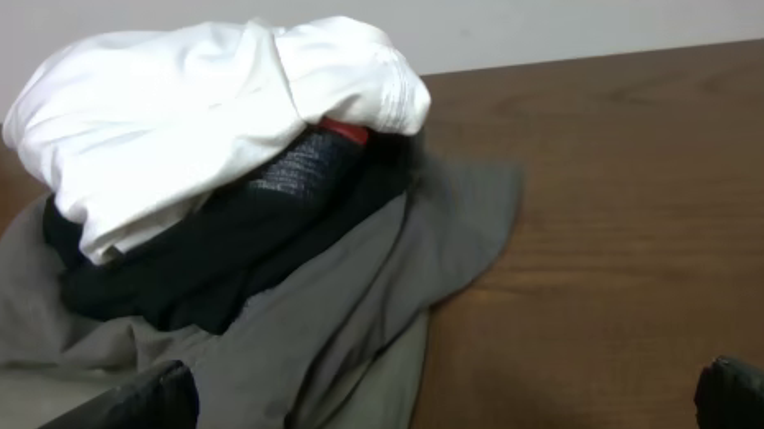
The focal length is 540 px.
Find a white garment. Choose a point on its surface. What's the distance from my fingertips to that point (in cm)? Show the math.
Where the fingertips would meet: at (444, 387), depth ≈ 9.5 cm
White garment: at (201, 106), depth ≈ 25.4 cm
Forward = object depth - fingertip depth = 25.4 - 9.5 = 15.9 cm
Right of the fingertips ≈ -11.8 cm
Down from the fingertips ≈ -7.8 cm
Straight-line distance = sqrt(forward^2 + right^2 + down^2) = sqrt(15.9^2 + (-11.8)^2 + (-7.8)^2) = 21.3 cm
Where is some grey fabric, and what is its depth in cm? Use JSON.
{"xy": [299, 380], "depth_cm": 21.3}
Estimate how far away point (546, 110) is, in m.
0.52
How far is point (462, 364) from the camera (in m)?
0.29
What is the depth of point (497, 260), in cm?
35.5
